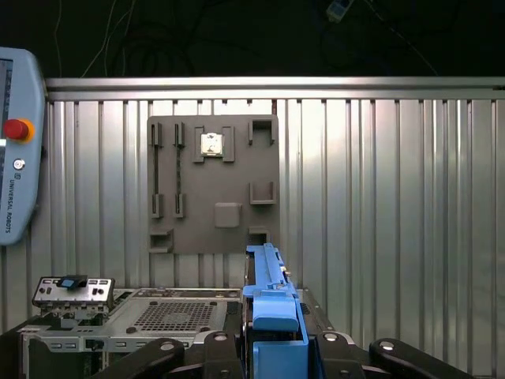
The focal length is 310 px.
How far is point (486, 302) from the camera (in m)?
0.499
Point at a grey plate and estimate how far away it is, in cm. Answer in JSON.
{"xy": [213, 185], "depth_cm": 48.6}
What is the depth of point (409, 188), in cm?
49.9
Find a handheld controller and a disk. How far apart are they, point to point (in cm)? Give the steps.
Handheld controller: at (16, 143), depth ≈ 45.7 cm
Disk: at (272, 305), depth ≈ 12.6 cm
Offset across the image ≈ 37.6 cm
Depth offset = 45.7 - 12.6 = 33.1 cm
Total distance = sqrt(offset across the image^2 + depth offset^2) = sqrt(37.6^2 + 33.1^2) = 50.1 cm
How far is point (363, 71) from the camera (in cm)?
132.8
